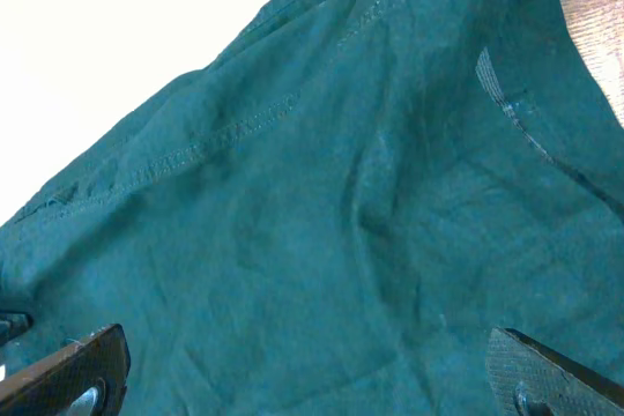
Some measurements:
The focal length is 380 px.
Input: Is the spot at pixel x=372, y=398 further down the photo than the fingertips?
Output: Yes.
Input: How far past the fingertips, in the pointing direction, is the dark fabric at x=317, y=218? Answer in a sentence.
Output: The forward distance from the fingertips along the gripper's pointing direction to the dark fabric at x=317, y=218 is 0.144 m.
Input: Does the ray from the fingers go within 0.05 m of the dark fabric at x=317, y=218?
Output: Yes.
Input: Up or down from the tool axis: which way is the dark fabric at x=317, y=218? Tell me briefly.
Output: You'd move down.
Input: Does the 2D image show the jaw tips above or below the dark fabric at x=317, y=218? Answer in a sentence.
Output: The jaw tips appear below the dark fabric at x=317, y=218 in the 2D image.
